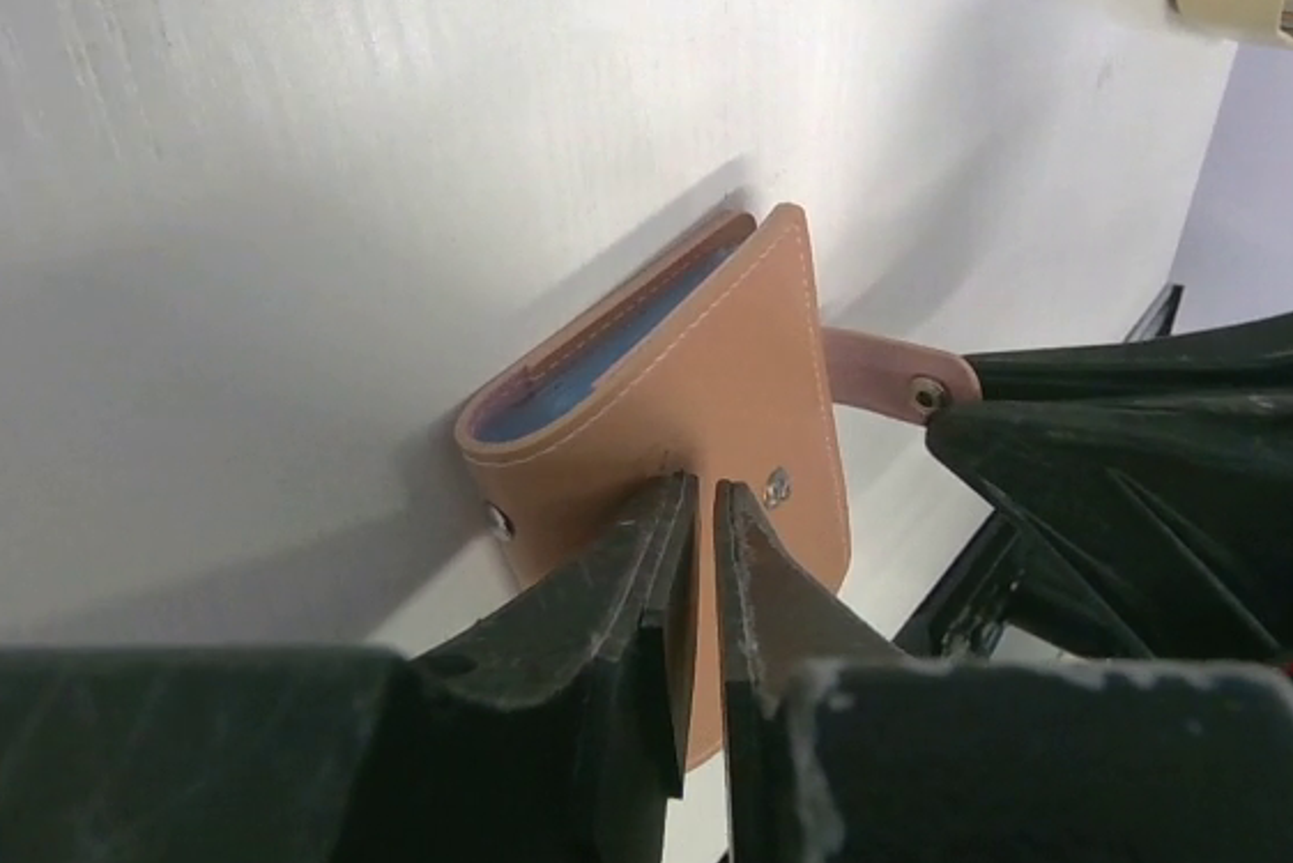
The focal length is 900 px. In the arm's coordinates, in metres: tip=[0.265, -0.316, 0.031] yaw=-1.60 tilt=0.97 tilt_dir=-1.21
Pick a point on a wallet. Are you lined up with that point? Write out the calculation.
Wallet: at (707, 371)
Going straight down, the gripper lands at: (593, 435)
Gap right in the picture ≈ 0.011 m
Gap up in the picture ≈ 0.015 m
Picture right, in the arm's axes = (cos(yaw), sin(yaw)) = (cos(-1.60), sin(-1.60)) = (-0.029, -1.000)
Picture up, in the arm's axes = (-sin(yaw), cos(yaw)) = (1.000, -0.029)
Move = gap right · picture right + gap up · picture up = 0.011 · (-0.029, -1.000) + 0.015 · (1.000, -0.029) = (0.015, -0.011) m
Target = tip + move = (0.265, -0.316) + (0.015, -0.011) = (0.280, -0.327) m
Distance to move = √(0.015² + (-0.011)²) = 0.019 m
Lined up (within 0.02 m)? 0.019 < 0.02, so yes
